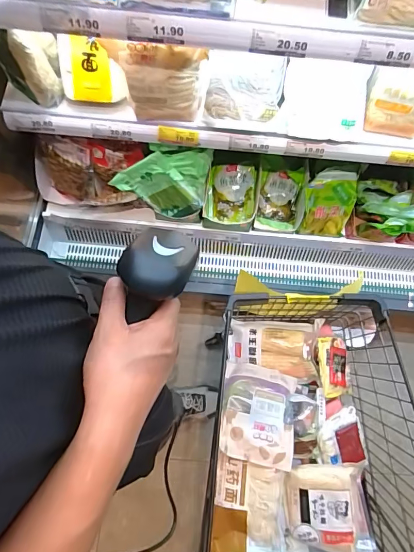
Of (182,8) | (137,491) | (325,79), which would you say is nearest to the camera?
(182,8)

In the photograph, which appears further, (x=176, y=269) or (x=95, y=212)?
(x=95, y=212)

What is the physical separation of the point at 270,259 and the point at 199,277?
231mm

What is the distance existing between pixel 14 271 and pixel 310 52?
534mm

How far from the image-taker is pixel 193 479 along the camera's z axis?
1332 millimetres

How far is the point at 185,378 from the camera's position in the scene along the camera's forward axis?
1382 millimetres

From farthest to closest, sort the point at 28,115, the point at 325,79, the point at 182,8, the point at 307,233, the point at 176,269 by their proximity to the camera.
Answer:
the point at 307,233, the point at 28,115, the point at 325,79, the point at 182,8, the point at 176,269

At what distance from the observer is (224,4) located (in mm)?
541

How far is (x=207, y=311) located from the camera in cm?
144.2

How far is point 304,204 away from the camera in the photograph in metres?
1.01

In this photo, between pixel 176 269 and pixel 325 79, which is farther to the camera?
pixel 325 79

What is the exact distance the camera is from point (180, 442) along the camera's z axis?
52.62 inches

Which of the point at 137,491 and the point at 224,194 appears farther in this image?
the point at 137,491

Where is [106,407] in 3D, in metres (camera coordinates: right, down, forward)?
(-0.078, 0.102, 0.310)

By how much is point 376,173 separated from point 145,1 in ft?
2.47

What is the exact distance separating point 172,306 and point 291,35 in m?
0.47

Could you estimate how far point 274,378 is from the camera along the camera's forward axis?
2.891ft

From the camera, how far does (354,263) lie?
115.4cm

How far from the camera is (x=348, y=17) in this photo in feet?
1.76

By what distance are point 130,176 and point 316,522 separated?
2.889 ft

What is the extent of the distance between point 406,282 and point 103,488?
3.735ft

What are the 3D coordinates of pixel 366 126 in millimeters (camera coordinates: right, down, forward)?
(358, -336, 806)

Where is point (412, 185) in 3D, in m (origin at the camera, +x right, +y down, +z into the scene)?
(0.577, -0.255, 1.014)
